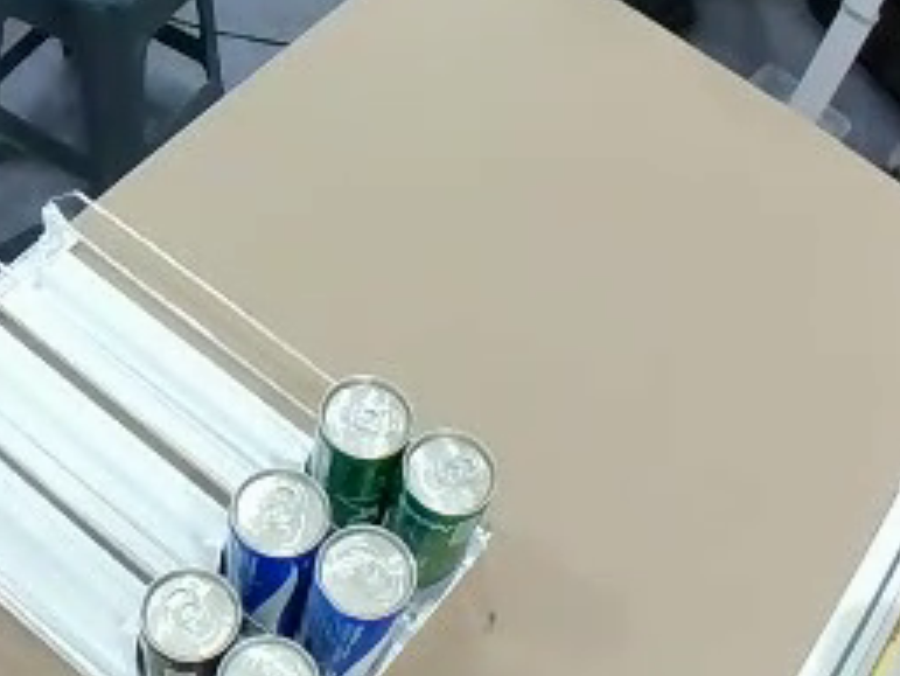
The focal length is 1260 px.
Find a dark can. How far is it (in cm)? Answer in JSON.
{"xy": [190, 611], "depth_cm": 63.2}
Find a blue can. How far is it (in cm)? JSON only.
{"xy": [362, 576], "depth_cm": 63.3}
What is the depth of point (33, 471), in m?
0.789
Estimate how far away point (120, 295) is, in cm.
86.1
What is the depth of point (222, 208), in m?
0.915
